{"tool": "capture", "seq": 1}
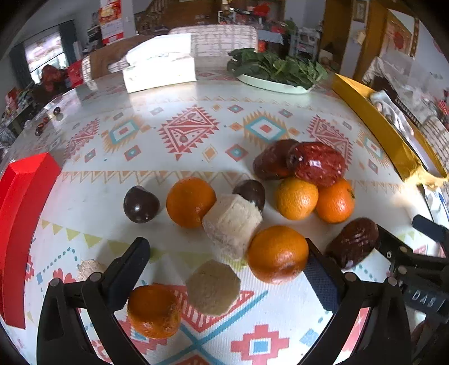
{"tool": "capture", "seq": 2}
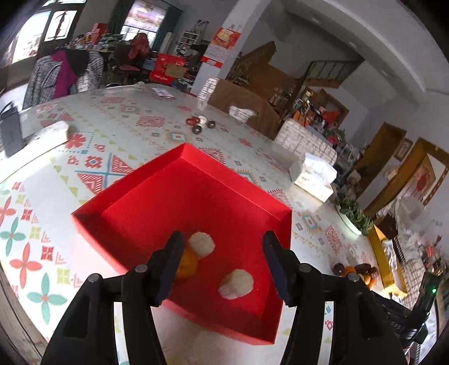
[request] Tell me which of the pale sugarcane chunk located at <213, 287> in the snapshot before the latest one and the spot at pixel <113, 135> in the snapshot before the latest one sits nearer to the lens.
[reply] pale sugarcane chunk located at <213, 287> in the snapshot before the latest one
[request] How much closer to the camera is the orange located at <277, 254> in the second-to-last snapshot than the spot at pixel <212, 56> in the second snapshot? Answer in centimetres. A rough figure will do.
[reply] 192
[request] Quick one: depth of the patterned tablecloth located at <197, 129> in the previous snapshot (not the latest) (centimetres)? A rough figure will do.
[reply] 19
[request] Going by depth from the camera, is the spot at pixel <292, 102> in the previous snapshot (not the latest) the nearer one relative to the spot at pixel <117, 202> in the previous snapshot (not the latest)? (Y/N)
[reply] N
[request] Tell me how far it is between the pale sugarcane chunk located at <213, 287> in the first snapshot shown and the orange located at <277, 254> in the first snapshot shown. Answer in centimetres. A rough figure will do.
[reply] 4
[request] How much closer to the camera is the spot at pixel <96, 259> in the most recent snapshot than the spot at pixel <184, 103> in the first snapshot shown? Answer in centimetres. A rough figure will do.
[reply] 9
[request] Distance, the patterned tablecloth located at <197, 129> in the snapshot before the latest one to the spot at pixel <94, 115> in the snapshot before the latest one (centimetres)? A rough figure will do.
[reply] 21
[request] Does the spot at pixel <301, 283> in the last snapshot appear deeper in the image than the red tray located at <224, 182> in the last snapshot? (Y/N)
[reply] N
